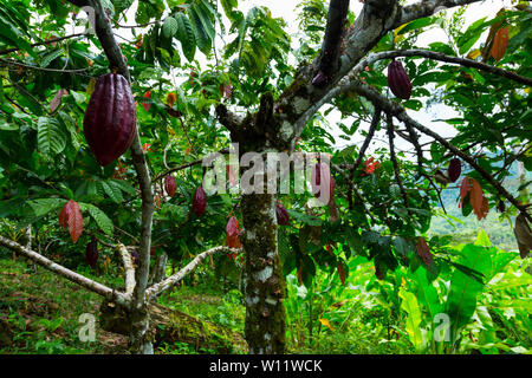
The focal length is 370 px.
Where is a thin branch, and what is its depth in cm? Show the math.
Position in the image: (395, 161)
Opposite edges: (387, 115), (408, 214)
Span in the image = sqrt((408 - 387)^2 + (214 - 115)^2) = 101 px
Real span: about 49.4 cm
Distance from the camera = focal length * real span / span in the image = 370 * 49.4 / 101 = 181.0 cm
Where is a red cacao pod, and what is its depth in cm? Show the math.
Position in the image: (110, 118)
Opposite edges: (104, 165), (115, 73)
Span in the image = sqrt((115 - 104)^2 + (165 - 73)^2) = 93 px
Real span: about 20.8 cm
Distance from the camera = focal length * real span / span in the image = 370 * 20.8 / 93 = 82.8 cm
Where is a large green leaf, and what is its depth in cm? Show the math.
Position in the image: (466, 287)
Opposite edges: (452, 339), (479, 246)
Span in the image = sqrt((479 - 452)^2 + (339 - 246)^2) = 97 px
Real span: about 80.6 cm
Distance from the camera = focal length * real span / span in the image = 370 * 80.6 / 97 = 307.4 cm
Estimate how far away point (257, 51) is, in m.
2.01
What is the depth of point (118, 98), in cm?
84.0
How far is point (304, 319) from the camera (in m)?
4.04
